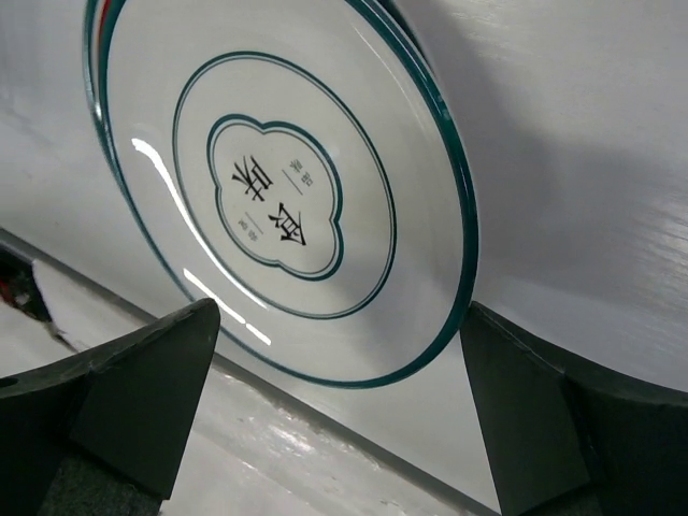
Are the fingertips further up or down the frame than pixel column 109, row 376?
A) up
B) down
A
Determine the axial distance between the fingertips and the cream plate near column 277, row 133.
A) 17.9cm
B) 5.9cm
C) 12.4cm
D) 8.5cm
B
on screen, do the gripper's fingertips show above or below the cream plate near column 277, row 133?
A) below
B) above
A
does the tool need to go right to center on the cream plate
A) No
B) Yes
A
